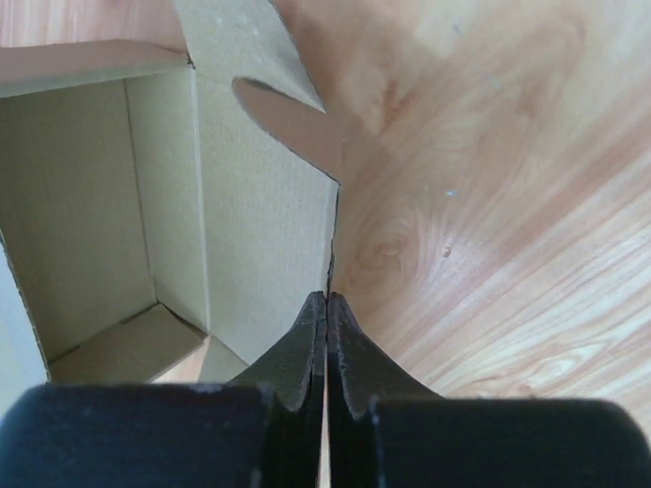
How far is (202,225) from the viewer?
0.815ft

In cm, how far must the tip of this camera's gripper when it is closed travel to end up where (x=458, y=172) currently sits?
7.8

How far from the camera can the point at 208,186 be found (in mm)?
232

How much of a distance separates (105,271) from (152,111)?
0.099 metres

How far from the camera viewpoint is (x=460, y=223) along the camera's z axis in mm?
187

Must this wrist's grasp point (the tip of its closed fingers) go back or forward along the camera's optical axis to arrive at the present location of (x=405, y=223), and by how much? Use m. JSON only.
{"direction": "forward", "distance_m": 0.050}

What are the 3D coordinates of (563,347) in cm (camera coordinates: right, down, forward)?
(10.3, 4.5, 18.7)

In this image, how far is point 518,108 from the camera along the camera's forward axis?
0.523 ft

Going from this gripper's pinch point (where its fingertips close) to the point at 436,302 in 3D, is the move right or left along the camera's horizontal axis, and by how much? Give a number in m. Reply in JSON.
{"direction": "right", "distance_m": 0.052}

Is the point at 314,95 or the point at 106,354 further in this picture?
the point at 106,354

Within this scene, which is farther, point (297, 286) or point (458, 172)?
point (297, 286)

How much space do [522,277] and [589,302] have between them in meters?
0.027

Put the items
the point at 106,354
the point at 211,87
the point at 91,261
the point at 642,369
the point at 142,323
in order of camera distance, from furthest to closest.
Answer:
1. the point at 142,323
2. the point at 106,354
3. the point at 91,261
4. the point at 211,87
5. the point at 642,369

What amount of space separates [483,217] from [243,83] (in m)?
0.117

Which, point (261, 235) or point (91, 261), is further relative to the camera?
point (91, 261)

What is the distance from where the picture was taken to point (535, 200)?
0.169 metres

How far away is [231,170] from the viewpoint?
216 mm

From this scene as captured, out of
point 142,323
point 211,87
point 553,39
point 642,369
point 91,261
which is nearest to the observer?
point 553,39

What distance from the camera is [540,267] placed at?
0.179 metres

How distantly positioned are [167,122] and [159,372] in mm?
147

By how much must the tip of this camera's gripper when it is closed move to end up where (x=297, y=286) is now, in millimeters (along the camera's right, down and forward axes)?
(-14, 2, 66)

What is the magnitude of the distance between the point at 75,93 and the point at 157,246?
102 mm

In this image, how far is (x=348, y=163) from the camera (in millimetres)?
201

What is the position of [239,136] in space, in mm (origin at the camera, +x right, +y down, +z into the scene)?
(-39, -49, 203)

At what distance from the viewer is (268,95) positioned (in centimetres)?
18.9

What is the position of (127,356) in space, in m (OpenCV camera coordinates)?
(-0.120, 0.068, 0.267)

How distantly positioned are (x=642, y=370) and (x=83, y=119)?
0.267 meters
